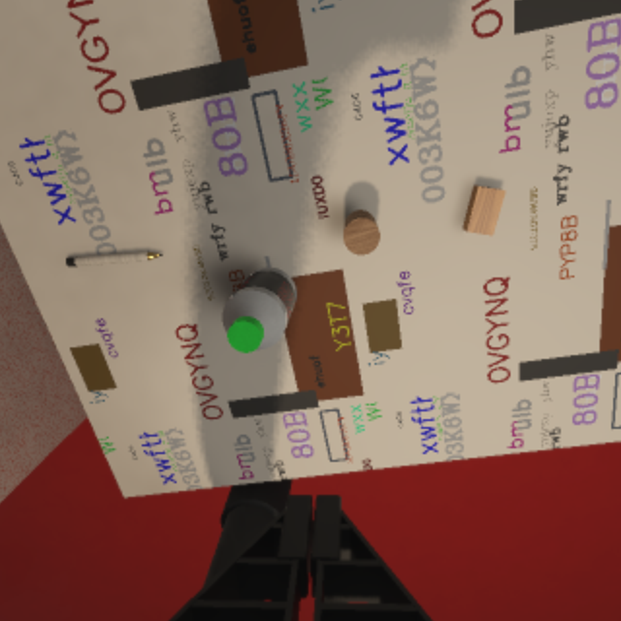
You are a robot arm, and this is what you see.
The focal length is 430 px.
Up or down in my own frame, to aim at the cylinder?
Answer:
Up.
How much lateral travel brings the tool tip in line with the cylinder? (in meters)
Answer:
Right: 0.024 m.
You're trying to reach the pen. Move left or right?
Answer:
Left.
